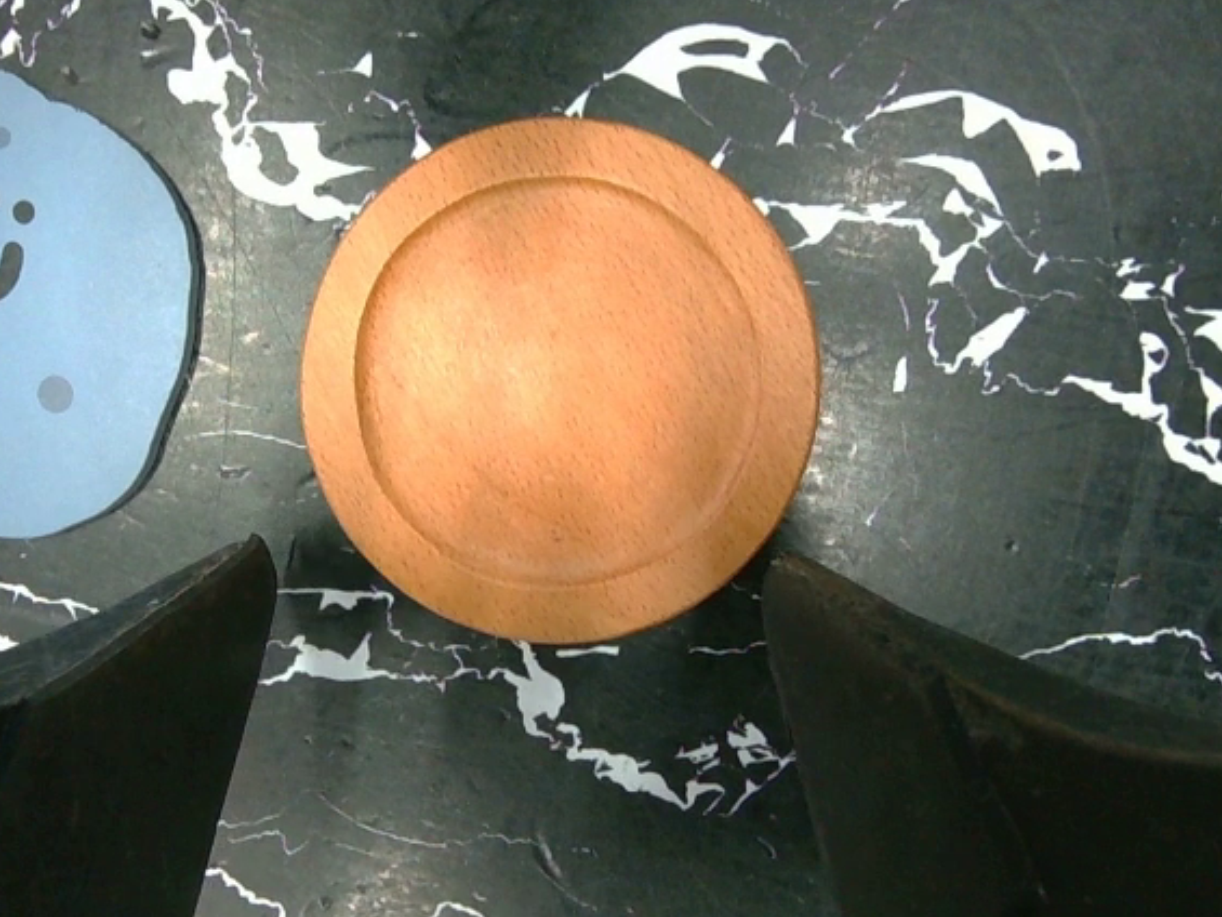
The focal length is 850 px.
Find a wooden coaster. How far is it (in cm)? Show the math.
Location: (561, 357)
Edge pixels: (560, 120), (560, 641)
Size in pixels = 641 - 120 = 521 px
True size ≈ 8.9 cm
Depth = focal length · true size / size in pixels = 850 · 8.9 / 521 = 14.5 cm
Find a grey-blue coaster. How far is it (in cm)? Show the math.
Location: (27, 271)
Edge pixels: (23, 83), (23, 537)
Size in pixels = 537 - 83 = 454 px
True size ≈ 8.4 cm
Depth = focal length · true size / size in pixels = 850 · 8.4 / 454 = 15.7 cm
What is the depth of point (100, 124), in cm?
15.4
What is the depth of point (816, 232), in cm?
14.7
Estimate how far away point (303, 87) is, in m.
0.15
